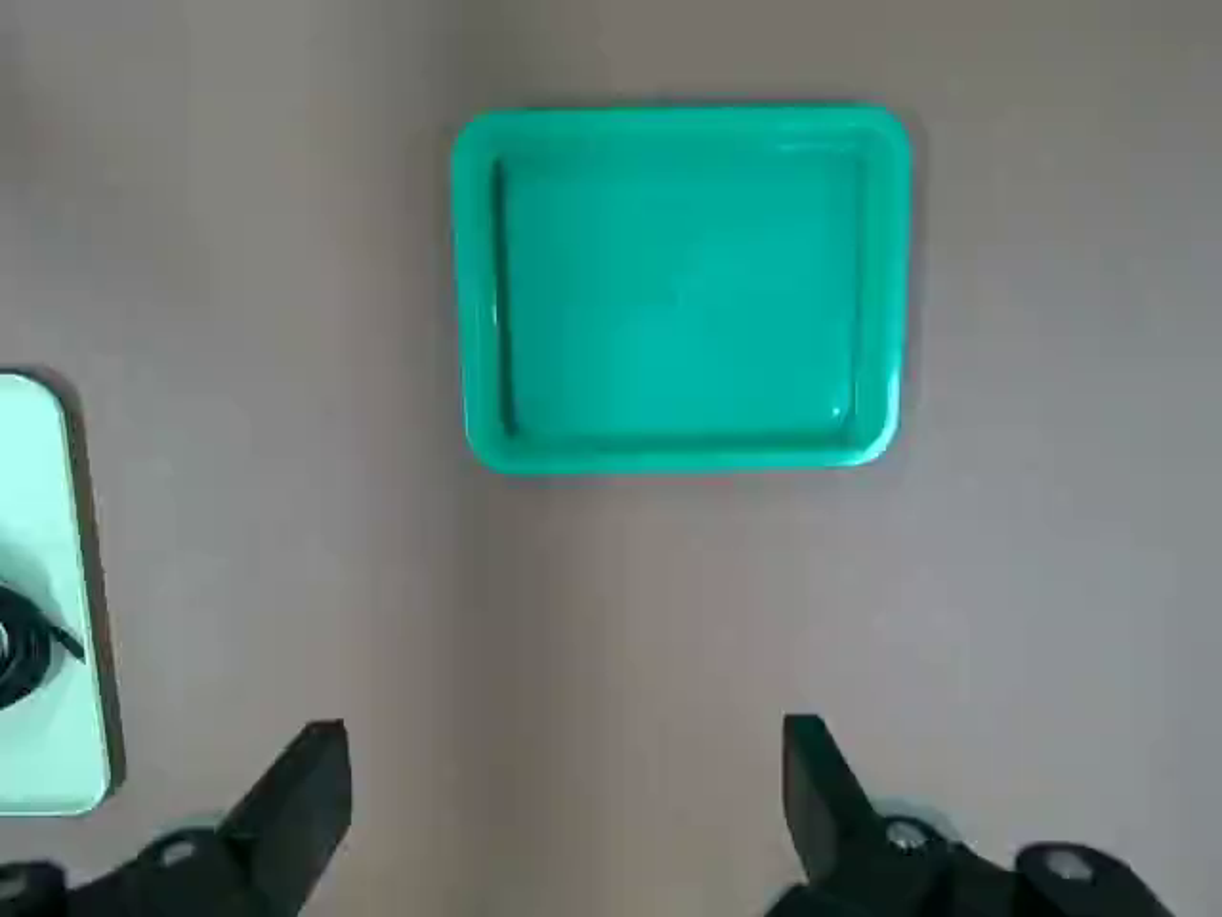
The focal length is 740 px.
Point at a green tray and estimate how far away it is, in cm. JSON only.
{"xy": [680, 277], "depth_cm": 57.3}
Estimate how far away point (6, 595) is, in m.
0.593
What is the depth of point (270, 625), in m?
0.621
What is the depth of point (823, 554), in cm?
61.7
